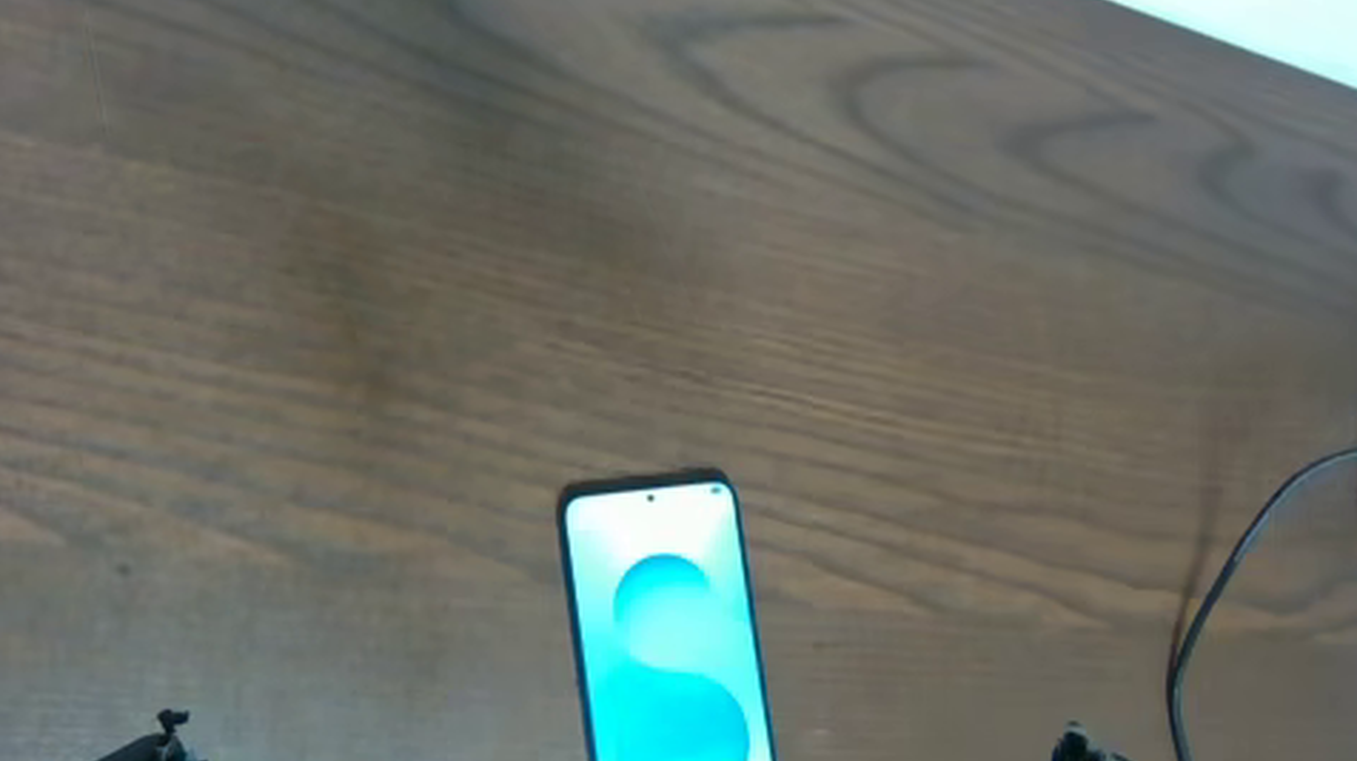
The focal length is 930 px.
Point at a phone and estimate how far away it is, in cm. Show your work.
Location: (651, 528)
Opposite edges: (582, 697), (762, 671)
Size in pixels = sqrt((762 - 582)^2 + (697 - 671)^2) = 182 px
Physical size: about 7.5 cm
Depth = focal length * physical size / size in pixels = 930 * 7.5 / 182 = 38.3 cm
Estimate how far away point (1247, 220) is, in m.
0.529
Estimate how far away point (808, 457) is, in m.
0.407
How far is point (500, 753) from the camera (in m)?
0.345
